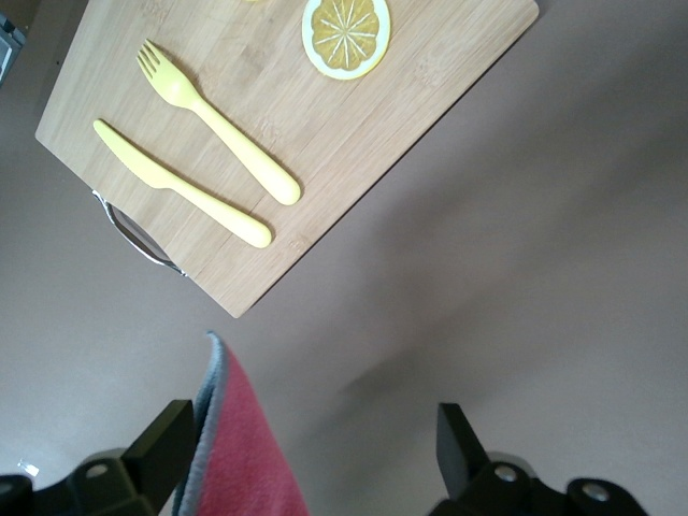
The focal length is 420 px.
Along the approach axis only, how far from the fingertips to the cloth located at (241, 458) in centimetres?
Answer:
0.9 centimeters
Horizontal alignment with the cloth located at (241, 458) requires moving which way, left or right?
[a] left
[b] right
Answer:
a
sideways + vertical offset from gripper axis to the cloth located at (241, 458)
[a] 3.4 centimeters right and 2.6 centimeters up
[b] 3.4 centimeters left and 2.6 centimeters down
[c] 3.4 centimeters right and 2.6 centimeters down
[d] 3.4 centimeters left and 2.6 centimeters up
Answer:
b
